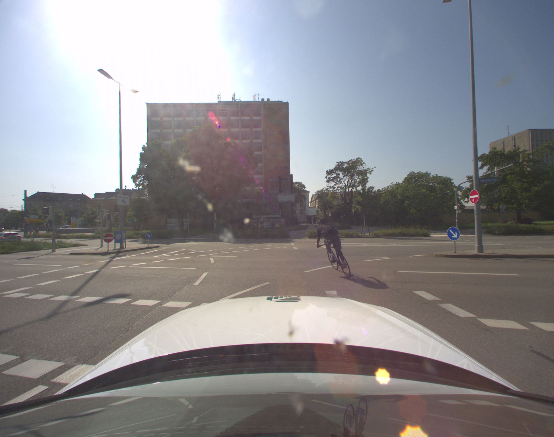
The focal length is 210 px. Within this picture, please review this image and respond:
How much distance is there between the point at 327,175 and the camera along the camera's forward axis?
52.9 metres

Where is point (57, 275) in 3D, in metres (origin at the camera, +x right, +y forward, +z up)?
(-7.50, 6.95, -1.92)

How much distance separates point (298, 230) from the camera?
33898mm

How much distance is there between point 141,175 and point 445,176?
44.2 meters

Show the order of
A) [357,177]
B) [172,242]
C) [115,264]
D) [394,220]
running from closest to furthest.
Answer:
[115,264] < [172,242] < [394,220] < [357,177]

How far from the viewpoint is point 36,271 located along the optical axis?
7.48m

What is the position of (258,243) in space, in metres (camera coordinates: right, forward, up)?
(-1.88, 17.85, -2.21)

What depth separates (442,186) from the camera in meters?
24.5

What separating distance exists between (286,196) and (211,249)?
29.3 metres

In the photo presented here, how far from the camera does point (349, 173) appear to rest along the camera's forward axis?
180 ft

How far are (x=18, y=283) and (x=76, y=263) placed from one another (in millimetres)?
3991

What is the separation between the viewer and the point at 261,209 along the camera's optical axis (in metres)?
24.5

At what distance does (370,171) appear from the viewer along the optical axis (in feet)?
169

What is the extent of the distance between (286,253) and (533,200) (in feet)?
116

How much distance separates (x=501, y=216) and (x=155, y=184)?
63132 mm

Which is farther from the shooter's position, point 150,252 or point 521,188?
point 521,188

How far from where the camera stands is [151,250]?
14.0 metres

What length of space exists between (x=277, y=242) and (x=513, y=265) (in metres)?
13.8

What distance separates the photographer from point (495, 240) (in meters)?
15.3

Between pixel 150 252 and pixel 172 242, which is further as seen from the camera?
pixel 172 242

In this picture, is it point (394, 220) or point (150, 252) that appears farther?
point (394, 220)

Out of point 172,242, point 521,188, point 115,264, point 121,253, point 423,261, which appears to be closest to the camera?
point 423,261

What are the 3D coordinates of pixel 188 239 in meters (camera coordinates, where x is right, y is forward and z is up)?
(-11.86, 26.58, -2.75)
